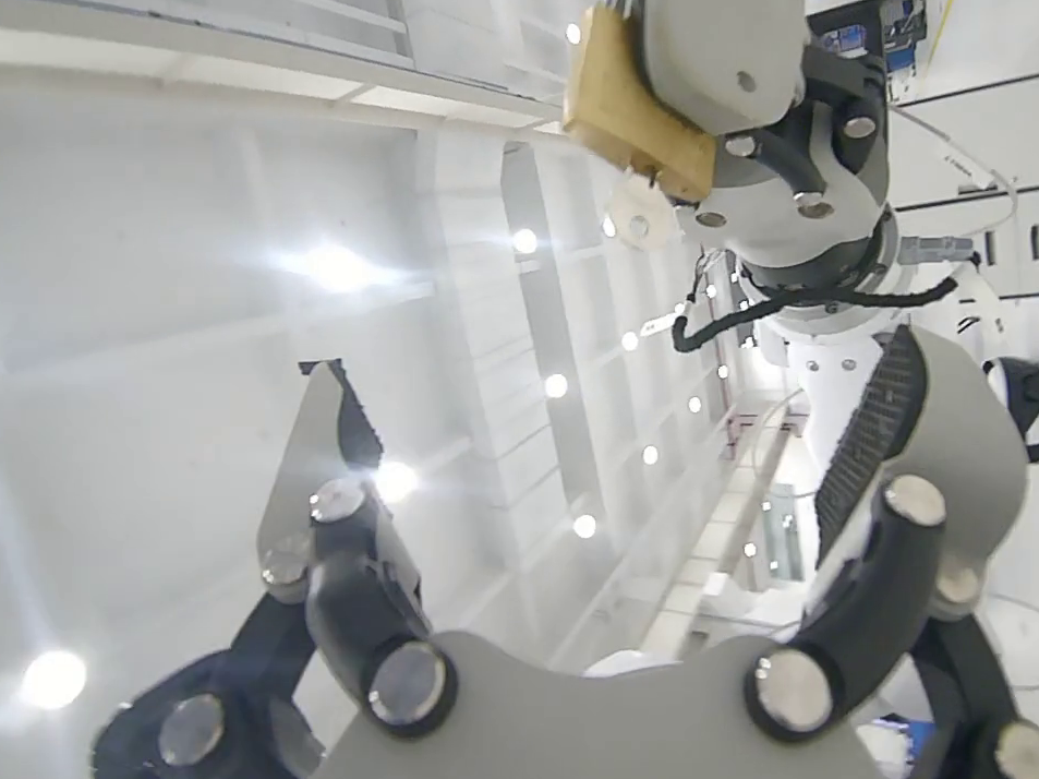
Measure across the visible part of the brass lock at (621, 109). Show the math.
Real size ≈ 5.6 cm
Opposite edges: (577, 49), (688, 201)
Size in pixels = √((688 − 577)² + (201 − 49)²) = 188 px
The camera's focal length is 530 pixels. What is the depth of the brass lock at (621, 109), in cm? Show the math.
Depth = focal length × real size ÷ size in pixels = 530 × 5.6 ÷ 188 = 15.8 cm
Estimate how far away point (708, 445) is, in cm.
723.8
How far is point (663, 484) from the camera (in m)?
6.420
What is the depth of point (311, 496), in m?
0.102
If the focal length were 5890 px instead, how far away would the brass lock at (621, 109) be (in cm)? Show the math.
Depth = focal length × real size ÷ size in pixels = 5890 × 5.6 ÷ 188 = 175.4 cm
